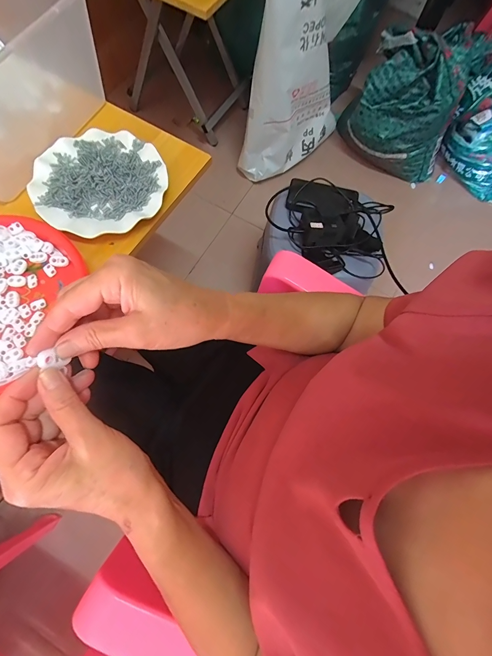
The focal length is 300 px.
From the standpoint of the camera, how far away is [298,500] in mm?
244

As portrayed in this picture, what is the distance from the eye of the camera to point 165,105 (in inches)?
39.50

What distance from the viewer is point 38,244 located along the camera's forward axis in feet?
1.331

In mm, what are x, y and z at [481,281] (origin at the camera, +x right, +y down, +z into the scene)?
(179, -36, 232)

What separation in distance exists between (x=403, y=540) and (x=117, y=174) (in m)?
0.517

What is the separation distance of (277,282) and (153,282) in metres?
0.246

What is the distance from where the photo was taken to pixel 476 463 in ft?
0.572

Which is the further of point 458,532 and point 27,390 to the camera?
point 27,390

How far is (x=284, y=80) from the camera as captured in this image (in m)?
0.778

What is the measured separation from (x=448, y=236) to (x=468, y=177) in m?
0.254

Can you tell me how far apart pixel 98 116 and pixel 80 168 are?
0.376ft

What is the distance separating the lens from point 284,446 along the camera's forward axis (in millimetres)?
274

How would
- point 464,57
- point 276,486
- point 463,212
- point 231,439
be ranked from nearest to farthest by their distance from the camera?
point 276,486 → point 231,439 → point 464,57 → point 463,212

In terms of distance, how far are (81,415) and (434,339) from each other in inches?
10.34

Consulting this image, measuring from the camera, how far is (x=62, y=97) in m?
0.490

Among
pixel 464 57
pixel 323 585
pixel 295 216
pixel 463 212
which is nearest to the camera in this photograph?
pixel 323 585

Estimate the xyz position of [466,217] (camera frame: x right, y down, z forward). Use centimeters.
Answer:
(79.3, -39.8, 109.3)

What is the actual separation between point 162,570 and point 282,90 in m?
0.993

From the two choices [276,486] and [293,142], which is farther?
[293,142]

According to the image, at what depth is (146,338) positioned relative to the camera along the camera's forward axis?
0.697 feet

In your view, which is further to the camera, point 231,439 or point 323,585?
point 231,439

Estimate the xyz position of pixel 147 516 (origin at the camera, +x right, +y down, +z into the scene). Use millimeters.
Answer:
(-70, 135, 218)

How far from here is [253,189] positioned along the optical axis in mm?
1014
